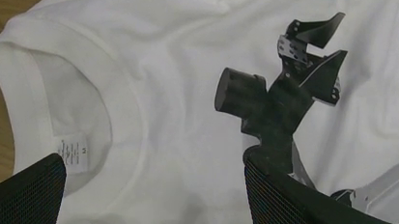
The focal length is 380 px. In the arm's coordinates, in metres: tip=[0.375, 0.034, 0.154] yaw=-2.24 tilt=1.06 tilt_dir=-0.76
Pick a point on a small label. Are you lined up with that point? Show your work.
Small label: at (75, 150)
Spot straight below the gripper: (133, 173)
Offset right in the image ~ -0.043 m
Offset up in the image ~ 0.019 m
Image right, in the arm's axes = (cos(yaw), sin(yaw)) = (cos(-2.24), sin(-2.24)) = (-0.620, -0.784)
Image up, in the arm's axes = (-sin(yaw), cos(yaw)) = (0.784, -0.620)
Move = offset right * image right + offset up * image up = -0.043 * (-0.620, -0.784) + 0.019 * (0.784, -0.620) = (0.042, 0.022) m
New position = tip + move = (0.375, 0.034) + (0.042, 0.022) = (0.417, 0.056) m
Length of the move = sqrt(0.042**2 + 0.022**2) = 0.047 m
Lined up (within 0.02 m)? 0.047 >= 0.02, so no
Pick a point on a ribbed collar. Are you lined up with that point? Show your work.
Ribbed collar: at (118, 87)
Spot straight below the gripper: (133, 173)
Offset right in the image ~ -0.012 m
Offset up in the image ~ 0.066 m
Image right, in the arm's axes = (cos(yaw), sin(yaw)) = (cos(-2.24), sin(-2.24)) = (-0.620, -0.784)
Image up, in the arm's axes = (-sin(yaw), cos(yaw)) = (0.784, -0.620)
Move = offset right * image right + offset up * image up = -0.012 * (-0.620, -0.784) + 0.066 * (0.784, -0.620) = (0.059, -0.032) m
New position = tip + move = (0.375, 0.034) + (0.059, -0.032) = (0.434, 0.002) m
Length of the move = sqrt(0.059**2 + (-0.032)**2) = 0.067 m
Lined up (within 0.02 m)? 0.067 >= 0.02, so no
